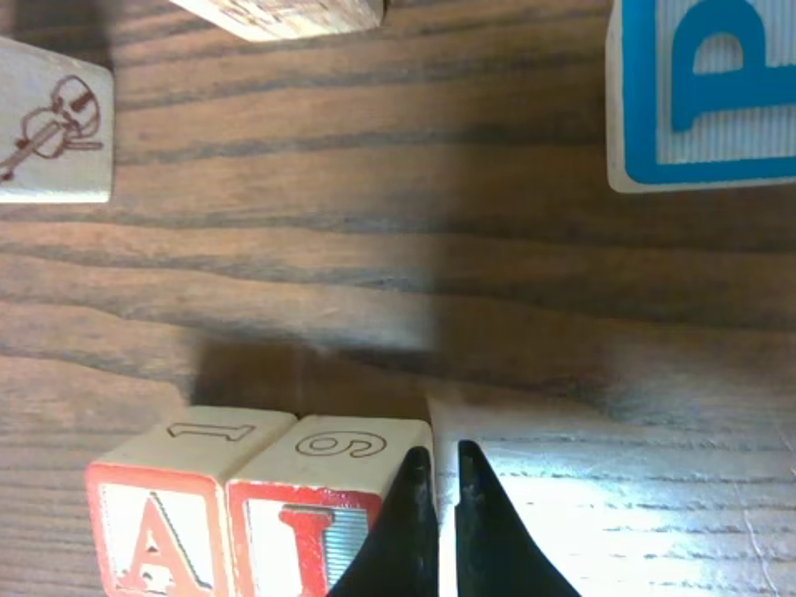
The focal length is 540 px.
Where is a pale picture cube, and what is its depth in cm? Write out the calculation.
Location: (9, 105)
Opposite edges: (6, 200), (10, 39)
Apparent size = √((10 - 6)² + (200 - 39)²) = 161 px
Actual size ≈ 2.9 cm
Distance from the camera = focal length · actual size / apparent size = 540 · 2.9 / 161 = 9.7 cm
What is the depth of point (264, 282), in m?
0.119
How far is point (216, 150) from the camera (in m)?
0.116
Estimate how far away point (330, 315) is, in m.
0.116
